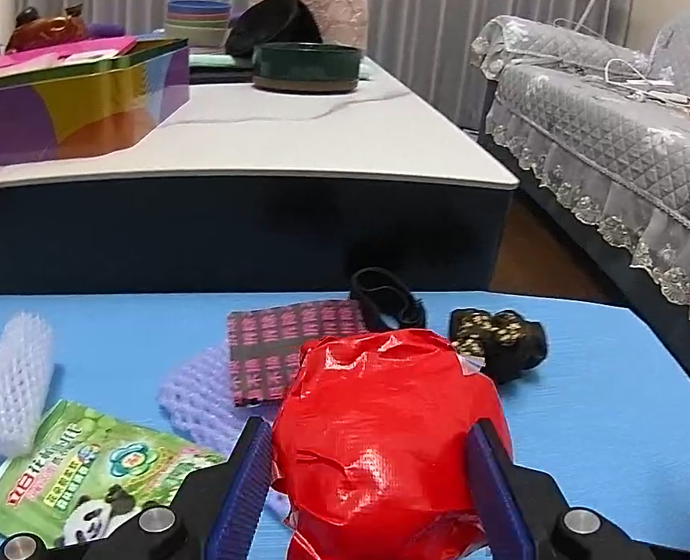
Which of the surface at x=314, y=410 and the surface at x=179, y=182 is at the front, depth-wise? The surface at x=314, y=410.
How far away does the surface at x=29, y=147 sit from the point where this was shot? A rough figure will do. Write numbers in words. Three hundred sixteen millimetres.
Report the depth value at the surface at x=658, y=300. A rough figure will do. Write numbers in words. Seven hundred eighty-seven millimetres.
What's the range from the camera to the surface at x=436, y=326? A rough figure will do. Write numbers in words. Three hundred thirty-eight millimetres.
